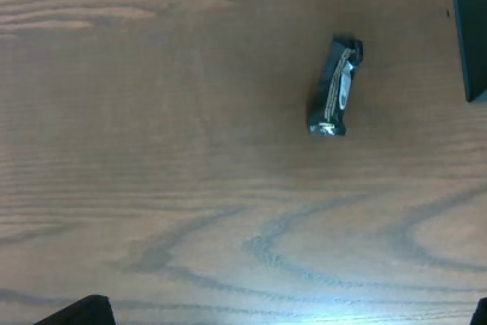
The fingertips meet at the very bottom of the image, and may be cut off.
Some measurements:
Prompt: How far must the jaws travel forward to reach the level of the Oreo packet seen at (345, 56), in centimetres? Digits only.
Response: 24.8

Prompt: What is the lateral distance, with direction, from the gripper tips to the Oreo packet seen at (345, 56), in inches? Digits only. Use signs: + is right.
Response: +1.8

